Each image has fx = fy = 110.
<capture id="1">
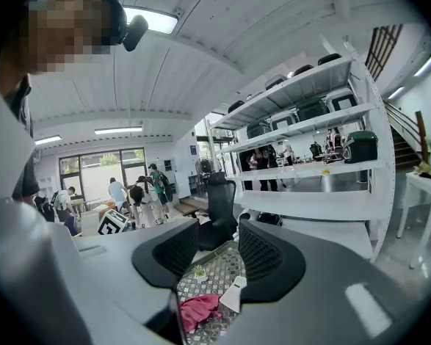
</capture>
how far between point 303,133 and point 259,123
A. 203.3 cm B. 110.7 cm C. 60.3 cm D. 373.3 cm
C

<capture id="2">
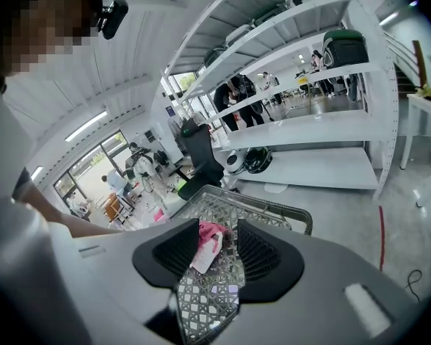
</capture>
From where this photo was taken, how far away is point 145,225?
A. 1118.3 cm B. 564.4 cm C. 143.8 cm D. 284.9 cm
C

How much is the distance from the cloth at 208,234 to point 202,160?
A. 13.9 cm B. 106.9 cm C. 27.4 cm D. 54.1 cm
B

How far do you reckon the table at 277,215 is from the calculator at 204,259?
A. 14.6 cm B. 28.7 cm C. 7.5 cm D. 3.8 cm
B

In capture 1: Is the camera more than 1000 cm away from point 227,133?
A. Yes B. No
B

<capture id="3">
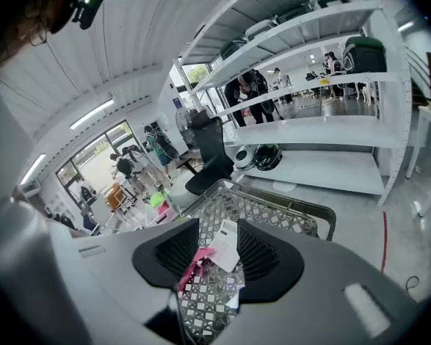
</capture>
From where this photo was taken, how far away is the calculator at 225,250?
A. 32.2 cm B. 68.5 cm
A

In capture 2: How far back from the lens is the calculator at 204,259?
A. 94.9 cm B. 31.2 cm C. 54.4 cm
B

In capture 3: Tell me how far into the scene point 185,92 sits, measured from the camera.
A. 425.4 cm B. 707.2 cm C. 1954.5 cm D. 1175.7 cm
A

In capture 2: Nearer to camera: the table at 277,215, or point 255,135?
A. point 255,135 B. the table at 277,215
B

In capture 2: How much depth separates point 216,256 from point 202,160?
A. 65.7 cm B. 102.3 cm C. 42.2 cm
B

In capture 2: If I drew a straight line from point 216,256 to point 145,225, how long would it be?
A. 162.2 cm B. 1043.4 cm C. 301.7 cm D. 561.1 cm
A

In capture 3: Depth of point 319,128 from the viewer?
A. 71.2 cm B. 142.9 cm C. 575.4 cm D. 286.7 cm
A

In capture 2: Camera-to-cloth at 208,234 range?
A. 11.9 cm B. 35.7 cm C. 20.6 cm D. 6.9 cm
B

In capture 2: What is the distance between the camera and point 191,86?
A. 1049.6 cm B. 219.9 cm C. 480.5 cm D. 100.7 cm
D

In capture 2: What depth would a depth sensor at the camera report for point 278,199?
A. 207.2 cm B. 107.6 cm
B

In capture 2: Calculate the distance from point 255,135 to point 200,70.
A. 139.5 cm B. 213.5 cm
A

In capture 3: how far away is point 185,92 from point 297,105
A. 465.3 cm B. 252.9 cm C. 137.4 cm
A

